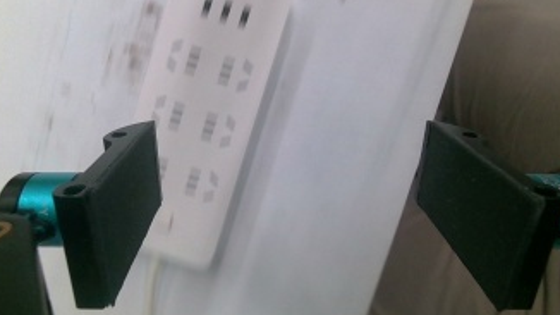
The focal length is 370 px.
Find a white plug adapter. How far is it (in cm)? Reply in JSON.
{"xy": [227, 9], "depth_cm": 26.5}
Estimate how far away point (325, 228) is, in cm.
29.0
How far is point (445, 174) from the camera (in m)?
0.101
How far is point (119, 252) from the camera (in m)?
0.082
